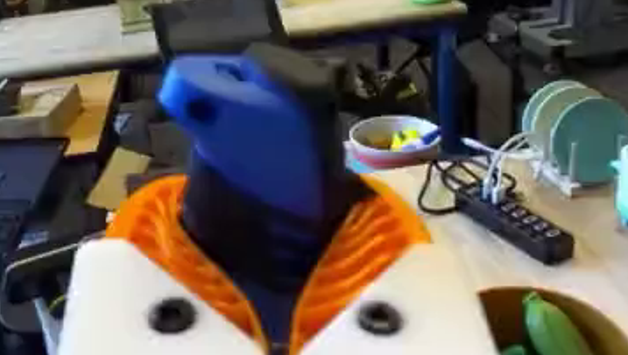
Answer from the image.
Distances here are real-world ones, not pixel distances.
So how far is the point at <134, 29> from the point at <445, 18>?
91.2 cm.
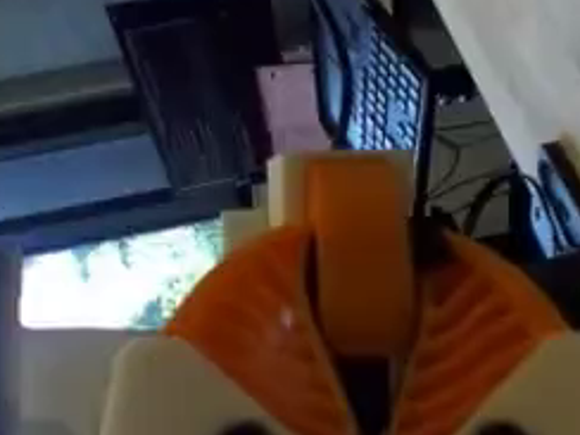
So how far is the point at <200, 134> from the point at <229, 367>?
202.7 cm.
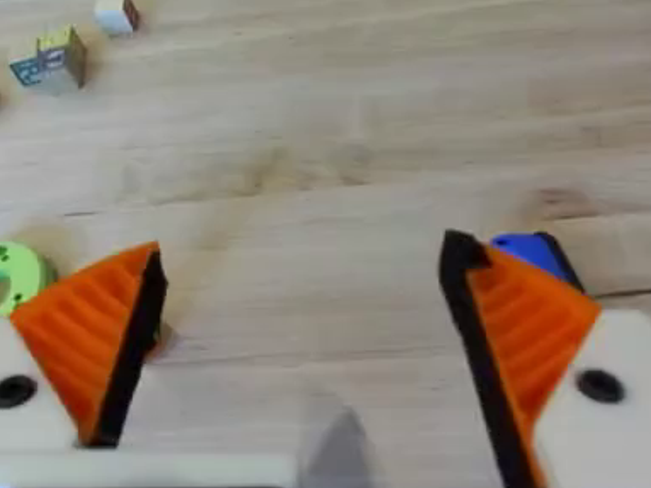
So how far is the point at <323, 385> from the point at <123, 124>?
27.7 cm.
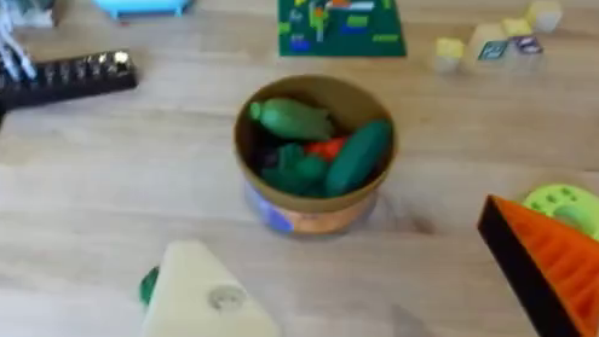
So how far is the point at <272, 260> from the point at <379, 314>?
10.7 cm.
